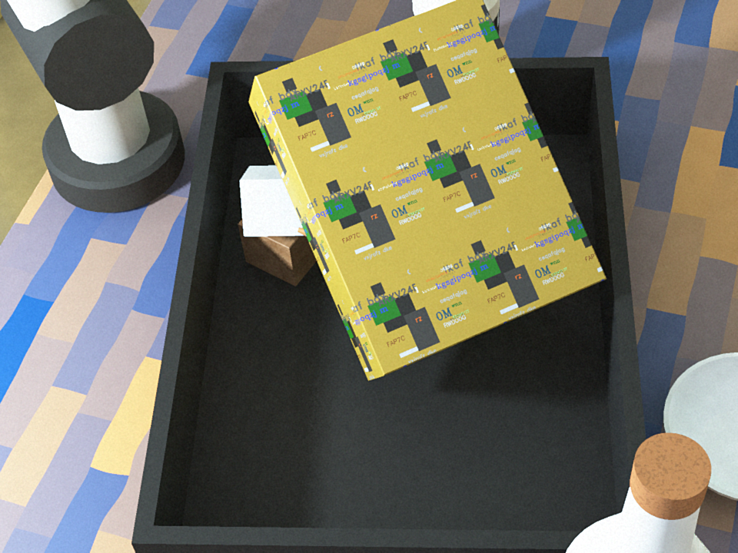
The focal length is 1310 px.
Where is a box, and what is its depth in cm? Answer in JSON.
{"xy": [423, 184], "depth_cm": 82.2}
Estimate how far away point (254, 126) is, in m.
1.040
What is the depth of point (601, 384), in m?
0.891
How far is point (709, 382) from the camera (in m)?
0.868
